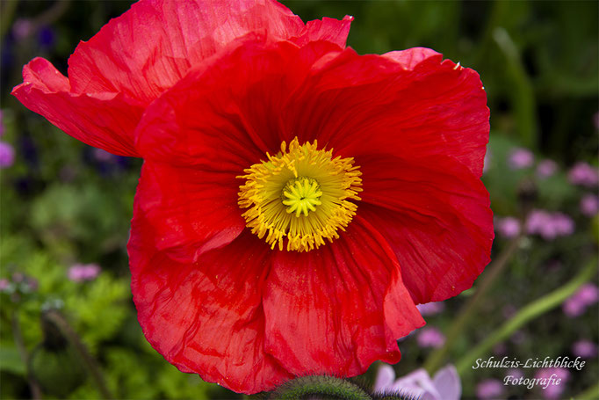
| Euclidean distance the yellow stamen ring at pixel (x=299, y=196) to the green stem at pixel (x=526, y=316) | 116 millimeters |
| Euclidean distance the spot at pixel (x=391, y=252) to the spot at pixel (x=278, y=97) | 46 millimeters |
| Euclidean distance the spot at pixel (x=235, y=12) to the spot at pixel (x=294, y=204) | 48 millimeters |
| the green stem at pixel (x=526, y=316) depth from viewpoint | 308 millimeters |
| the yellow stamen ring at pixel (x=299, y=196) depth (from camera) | 228 millimeters |
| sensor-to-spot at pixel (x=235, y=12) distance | 211 millimeters |
